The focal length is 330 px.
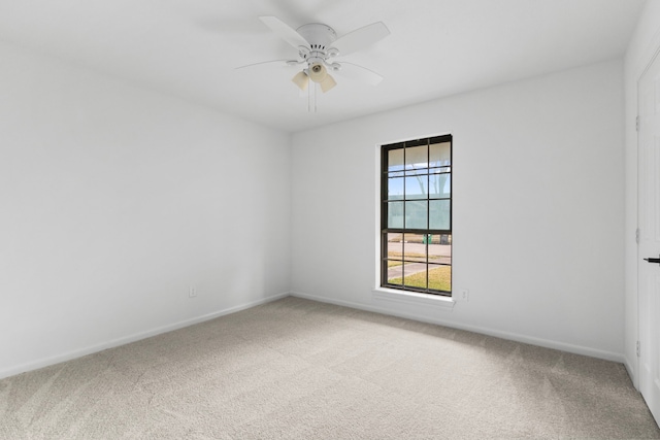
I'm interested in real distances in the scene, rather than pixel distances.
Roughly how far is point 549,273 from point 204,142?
3.91 metres

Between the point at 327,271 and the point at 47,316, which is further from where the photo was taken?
the point at 327,271

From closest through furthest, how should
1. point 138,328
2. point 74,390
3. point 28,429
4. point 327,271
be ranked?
point 28,429 → point 74,390 → point 138,328 → point 327,271

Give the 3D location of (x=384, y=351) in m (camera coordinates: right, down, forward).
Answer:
(0.49, 1.20, 3.01)

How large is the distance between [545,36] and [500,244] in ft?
6.05

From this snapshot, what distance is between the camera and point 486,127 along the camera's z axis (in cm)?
342

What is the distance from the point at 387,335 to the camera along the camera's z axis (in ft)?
11.2

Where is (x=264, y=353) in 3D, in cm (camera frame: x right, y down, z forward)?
(-59, 120, 297)

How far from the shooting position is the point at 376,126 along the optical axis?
422cm

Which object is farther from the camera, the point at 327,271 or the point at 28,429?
the point at 327,271

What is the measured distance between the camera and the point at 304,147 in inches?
195

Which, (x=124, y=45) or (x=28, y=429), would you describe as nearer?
(x=28, y=429)

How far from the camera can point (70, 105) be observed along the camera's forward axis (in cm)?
288

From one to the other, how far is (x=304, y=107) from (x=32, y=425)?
360 cm

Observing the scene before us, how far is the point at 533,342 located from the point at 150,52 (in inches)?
168

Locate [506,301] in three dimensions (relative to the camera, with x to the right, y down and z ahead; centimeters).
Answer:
(177, 82, 331)

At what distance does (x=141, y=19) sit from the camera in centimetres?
227

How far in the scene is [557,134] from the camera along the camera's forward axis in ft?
9.92

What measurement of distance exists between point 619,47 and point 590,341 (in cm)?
244

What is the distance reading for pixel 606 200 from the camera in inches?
111

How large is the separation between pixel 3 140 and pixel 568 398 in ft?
14.7

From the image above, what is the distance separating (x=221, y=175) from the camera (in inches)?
163

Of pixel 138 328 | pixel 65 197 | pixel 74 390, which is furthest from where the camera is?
pixel 138 328
